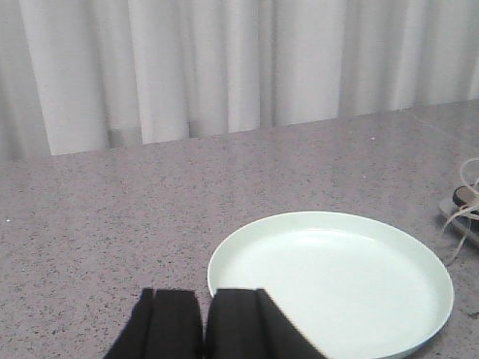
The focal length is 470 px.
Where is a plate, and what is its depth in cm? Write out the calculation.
Pixel: (359, 286)
Edges: (244, 226), (433, 334)
Size in pixels = √((433 − 244)² + (334 − 226)²) = 218 px
Actual size ≈ 17.9 cm
Distance = focal length × actual size ÷ size in pixels = 470 × 17.9 ÷ 218 = 38.6 cm
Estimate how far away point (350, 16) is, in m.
0.679
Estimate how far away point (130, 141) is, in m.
0.731
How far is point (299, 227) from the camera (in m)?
0.452
